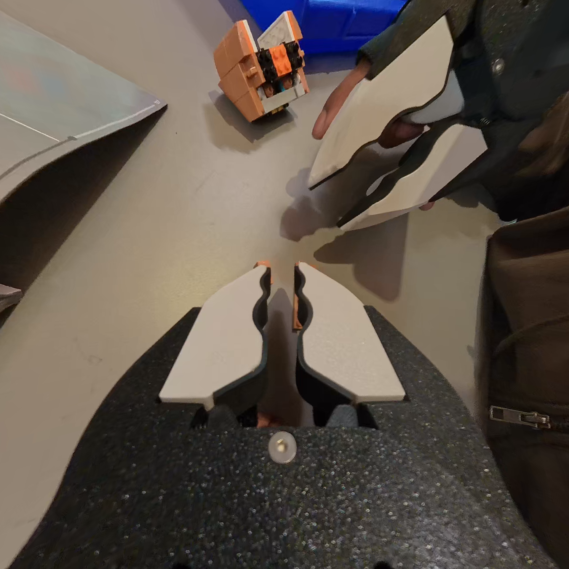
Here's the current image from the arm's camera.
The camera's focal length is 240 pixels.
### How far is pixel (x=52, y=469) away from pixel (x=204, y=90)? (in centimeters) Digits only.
25.3

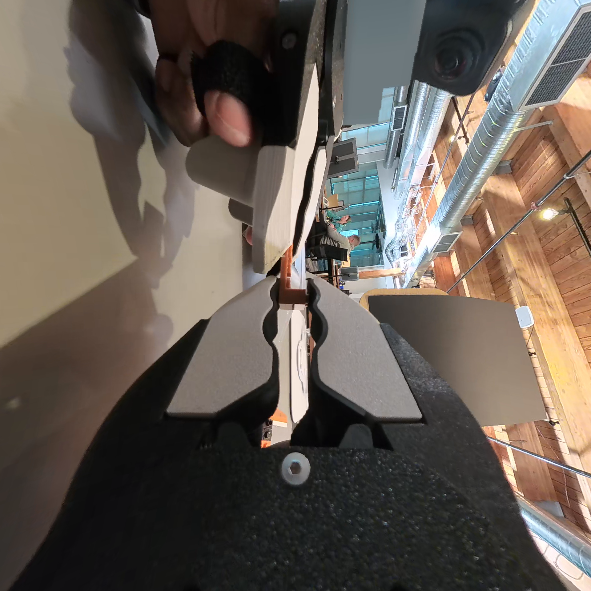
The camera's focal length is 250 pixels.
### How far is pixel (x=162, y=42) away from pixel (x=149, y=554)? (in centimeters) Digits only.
20.5

